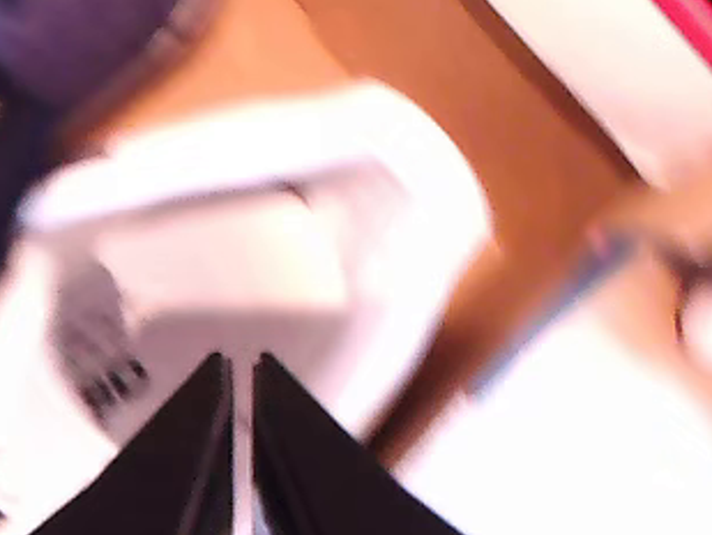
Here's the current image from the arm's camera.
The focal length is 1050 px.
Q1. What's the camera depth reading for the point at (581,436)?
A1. About 32.3 centimetres.

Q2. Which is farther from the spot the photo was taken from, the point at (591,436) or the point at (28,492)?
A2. I'd go with the point at (591,436).

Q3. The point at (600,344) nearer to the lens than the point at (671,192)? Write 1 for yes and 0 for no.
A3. 0

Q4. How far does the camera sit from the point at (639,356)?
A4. The point at (639,356) sits about 33.8 centimetres away.

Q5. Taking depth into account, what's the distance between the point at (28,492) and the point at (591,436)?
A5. About 16.5 centimetres apart.

